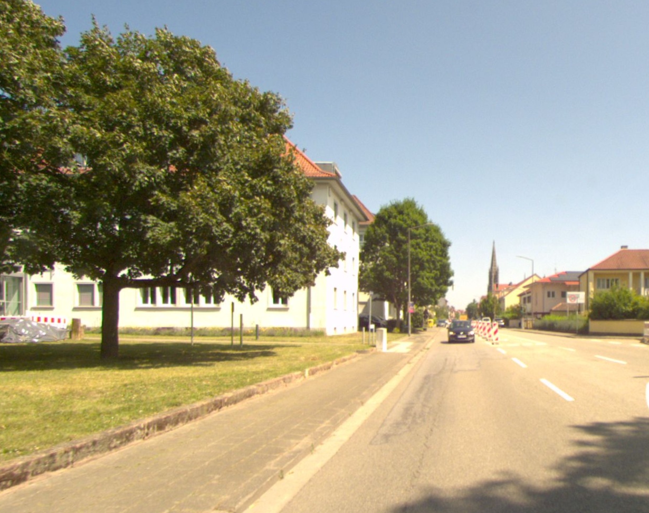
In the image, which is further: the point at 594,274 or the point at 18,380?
the point at 594,274

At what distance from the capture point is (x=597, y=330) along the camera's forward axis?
103 feet

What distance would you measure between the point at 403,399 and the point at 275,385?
2.56 meters

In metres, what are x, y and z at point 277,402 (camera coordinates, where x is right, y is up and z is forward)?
(-0.80, -2.73, 9.34)

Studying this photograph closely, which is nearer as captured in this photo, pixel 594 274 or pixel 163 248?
pixel 163 248

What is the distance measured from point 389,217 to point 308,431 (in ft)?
124

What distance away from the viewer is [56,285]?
37.0m

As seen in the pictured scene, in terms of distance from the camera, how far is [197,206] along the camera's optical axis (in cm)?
1239

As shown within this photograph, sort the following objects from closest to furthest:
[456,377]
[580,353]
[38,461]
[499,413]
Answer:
1. [38,461]
2. [499,413]
3. [456,377]
4. [580,353]

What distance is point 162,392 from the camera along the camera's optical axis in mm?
9194

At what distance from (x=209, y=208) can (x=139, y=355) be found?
9908 mm

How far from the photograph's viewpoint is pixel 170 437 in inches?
261

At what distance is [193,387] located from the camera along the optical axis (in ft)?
32.4

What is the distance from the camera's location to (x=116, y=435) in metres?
6.21

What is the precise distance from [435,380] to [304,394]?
3.87 m

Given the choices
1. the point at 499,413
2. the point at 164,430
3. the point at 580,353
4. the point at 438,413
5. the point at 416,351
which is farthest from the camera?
the point at 416,351

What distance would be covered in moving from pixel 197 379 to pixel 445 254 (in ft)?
121

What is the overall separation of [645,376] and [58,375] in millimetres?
14694

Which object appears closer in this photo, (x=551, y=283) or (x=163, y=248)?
(x=163, y=248)

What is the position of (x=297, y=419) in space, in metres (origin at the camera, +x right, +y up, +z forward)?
(-0.37, -2.57, 7.77)

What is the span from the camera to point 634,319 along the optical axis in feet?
94.7

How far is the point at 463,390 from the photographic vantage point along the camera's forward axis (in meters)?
10.2

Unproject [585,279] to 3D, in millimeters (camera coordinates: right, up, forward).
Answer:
(30287, -2167, 50587)
